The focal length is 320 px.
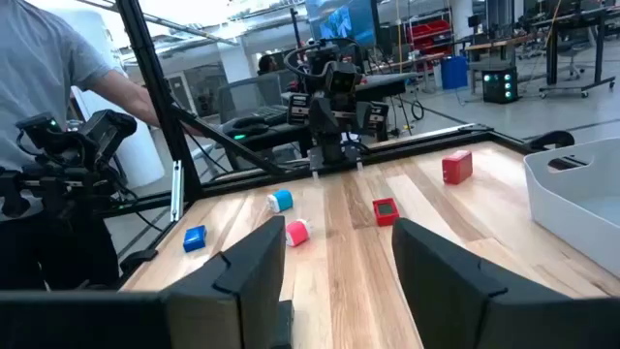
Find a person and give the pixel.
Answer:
(48,58)

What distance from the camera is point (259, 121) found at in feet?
4.048

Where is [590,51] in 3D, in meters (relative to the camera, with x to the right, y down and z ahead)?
(4.279, -1.889, 4.779)

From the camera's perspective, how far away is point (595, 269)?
1.035 ft

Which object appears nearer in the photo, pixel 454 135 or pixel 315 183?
pixel 315 183

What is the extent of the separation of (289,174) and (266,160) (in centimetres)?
6.3

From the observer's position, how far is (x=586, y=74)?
175.84 inches

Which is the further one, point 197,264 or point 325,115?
point 325,115

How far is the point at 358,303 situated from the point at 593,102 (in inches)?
191.65

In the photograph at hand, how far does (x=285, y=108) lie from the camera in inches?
56.81

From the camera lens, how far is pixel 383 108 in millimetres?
585

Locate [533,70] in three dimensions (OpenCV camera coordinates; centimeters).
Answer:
(344.6, -162.6, 482.5)

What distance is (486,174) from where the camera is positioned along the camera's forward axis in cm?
57.5

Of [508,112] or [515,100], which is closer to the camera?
[508,112]

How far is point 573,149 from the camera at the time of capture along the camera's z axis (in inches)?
16.07

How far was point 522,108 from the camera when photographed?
4.144 metres

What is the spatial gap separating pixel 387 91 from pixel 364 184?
675mm

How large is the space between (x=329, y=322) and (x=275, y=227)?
266 mm
